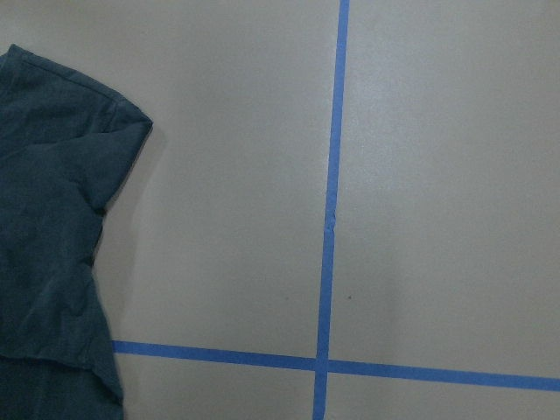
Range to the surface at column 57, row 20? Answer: ~449mm
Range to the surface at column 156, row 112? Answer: ~413mm
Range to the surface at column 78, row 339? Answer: ~340mm
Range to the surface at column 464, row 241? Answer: ~359mm
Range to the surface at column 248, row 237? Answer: ~369mm
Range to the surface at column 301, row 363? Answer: ~336mm
